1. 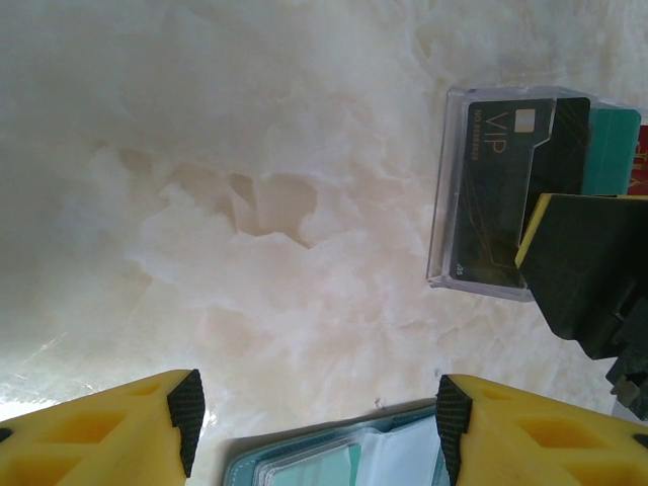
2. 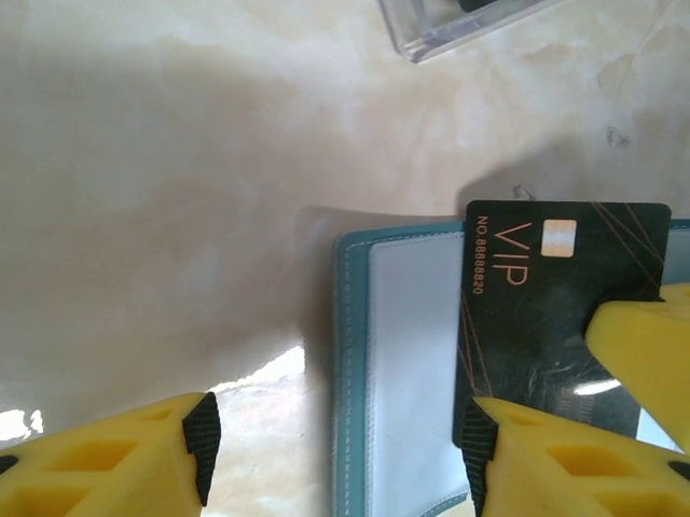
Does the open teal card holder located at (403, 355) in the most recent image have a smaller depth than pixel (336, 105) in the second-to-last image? Yes.
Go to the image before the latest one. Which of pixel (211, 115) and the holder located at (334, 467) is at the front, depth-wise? Pixel (211, 115).
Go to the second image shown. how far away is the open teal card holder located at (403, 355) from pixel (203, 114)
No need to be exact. 3 inches.
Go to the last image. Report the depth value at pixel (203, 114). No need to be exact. 4 inches.
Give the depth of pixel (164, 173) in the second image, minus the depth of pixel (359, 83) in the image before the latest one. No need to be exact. -3 inches.
